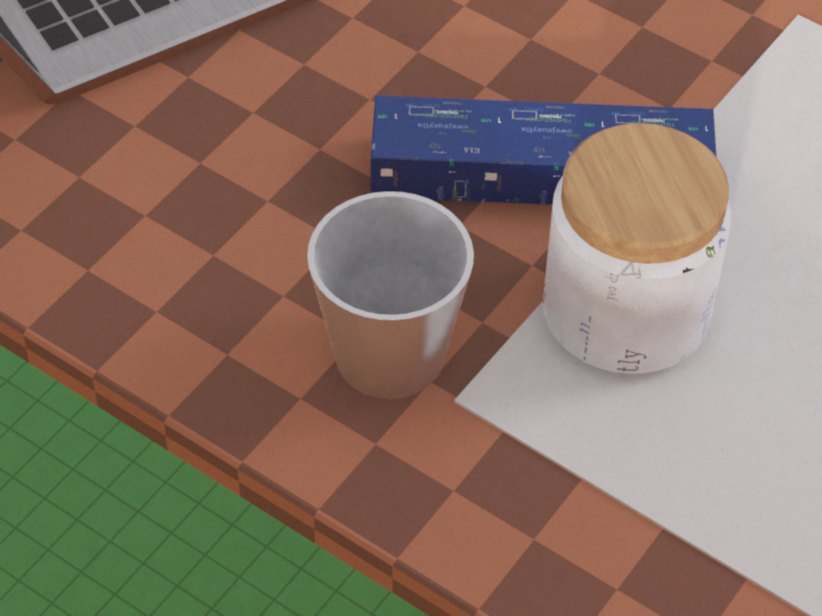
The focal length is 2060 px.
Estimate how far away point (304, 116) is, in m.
1.125
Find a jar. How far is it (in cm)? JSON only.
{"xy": [636, 248], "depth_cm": 94.1}
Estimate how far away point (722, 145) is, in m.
1.113
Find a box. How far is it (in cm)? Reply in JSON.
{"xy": [498, 143], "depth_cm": 106.8}
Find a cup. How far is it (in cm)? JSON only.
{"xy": [390, 277], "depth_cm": 102.2}
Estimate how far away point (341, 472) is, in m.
0.983
